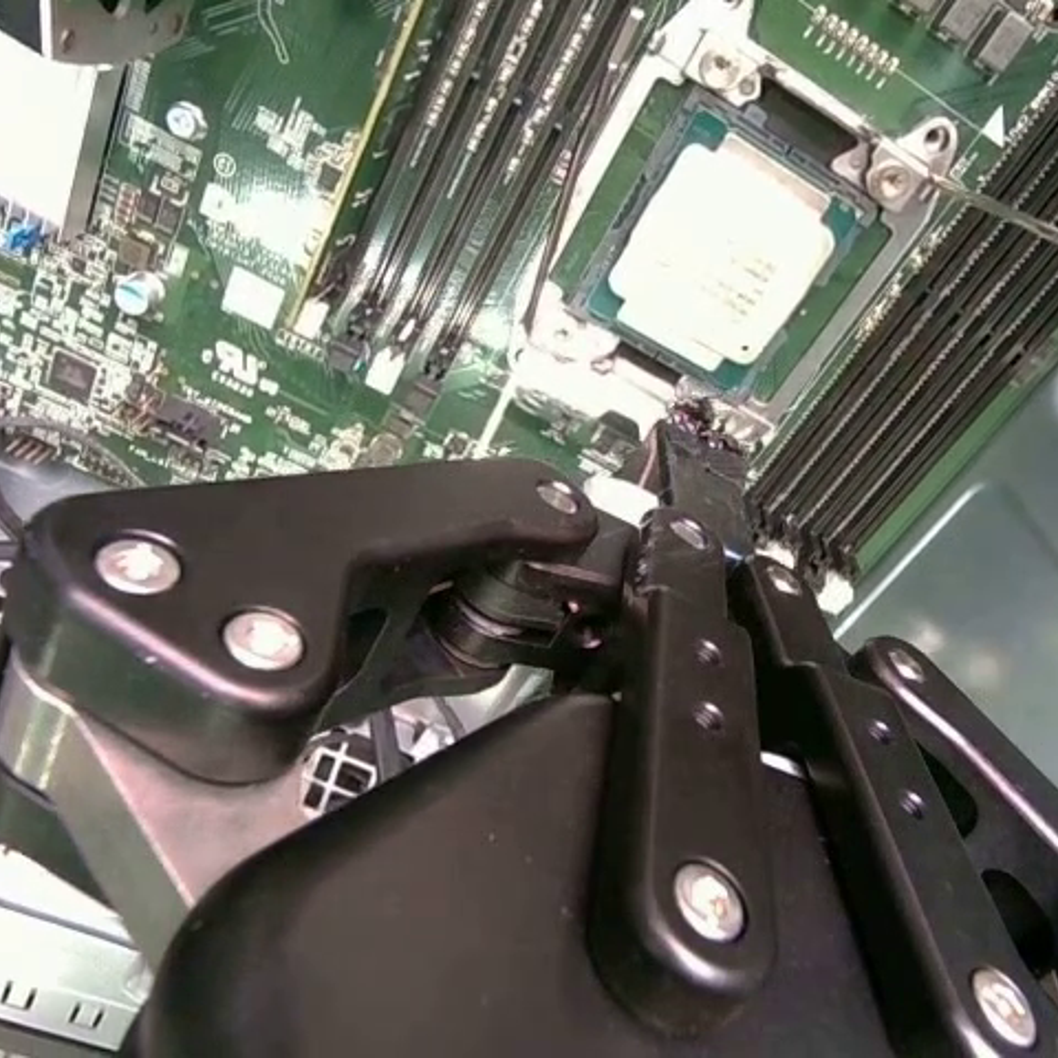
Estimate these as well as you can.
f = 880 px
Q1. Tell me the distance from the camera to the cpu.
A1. Roughly 201 mm.

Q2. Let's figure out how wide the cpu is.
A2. Roughly 43 mm.

